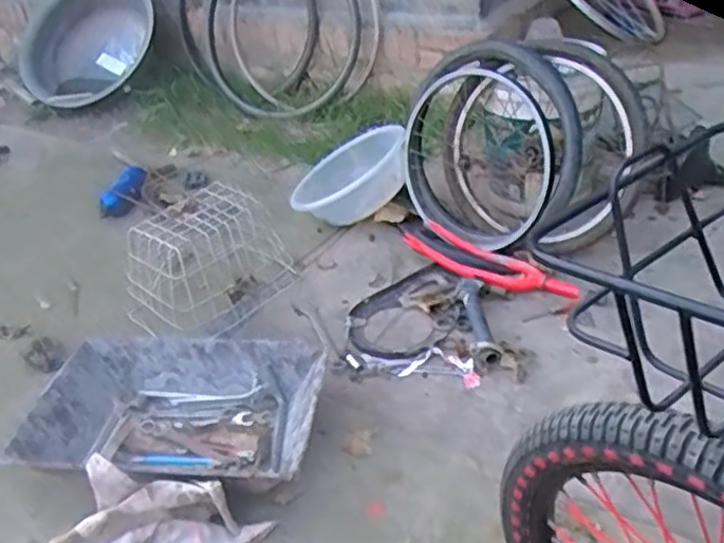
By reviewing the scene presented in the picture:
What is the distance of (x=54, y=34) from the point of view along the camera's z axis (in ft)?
7.67

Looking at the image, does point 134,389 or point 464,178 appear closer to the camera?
point 134,389

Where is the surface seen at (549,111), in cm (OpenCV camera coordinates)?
(38.4, -32.8, 147.9)

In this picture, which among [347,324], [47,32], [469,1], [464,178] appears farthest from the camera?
[47,32]

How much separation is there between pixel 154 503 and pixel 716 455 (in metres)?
0.80

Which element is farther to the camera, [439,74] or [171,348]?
[439,74]

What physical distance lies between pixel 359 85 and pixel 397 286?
0.92m

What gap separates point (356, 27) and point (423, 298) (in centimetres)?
99.6

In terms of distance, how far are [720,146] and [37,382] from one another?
5.096 ft

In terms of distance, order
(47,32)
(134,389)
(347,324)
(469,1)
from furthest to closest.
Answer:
(47,32)
(469,1)
(347,324)
(134,389)

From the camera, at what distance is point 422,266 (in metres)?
1.59

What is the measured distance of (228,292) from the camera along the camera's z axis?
4.802 ft

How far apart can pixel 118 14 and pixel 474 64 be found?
1377 millimetres

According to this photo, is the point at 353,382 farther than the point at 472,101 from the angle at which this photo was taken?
No

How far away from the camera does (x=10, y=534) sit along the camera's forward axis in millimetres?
1149

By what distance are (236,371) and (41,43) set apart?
1566 millimetres

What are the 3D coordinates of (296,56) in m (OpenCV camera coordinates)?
(-0.206, -0.676, 2.287)

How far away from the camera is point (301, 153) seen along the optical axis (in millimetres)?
2080

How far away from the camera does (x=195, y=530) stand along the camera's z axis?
3.558 ft

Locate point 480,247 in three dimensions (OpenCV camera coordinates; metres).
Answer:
(0.264, -0.053, 1.611)

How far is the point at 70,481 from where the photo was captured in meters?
1.16

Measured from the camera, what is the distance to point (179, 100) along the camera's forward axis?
227.8cm

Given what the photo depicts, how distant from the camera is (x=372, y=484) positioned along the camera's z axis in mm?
1170
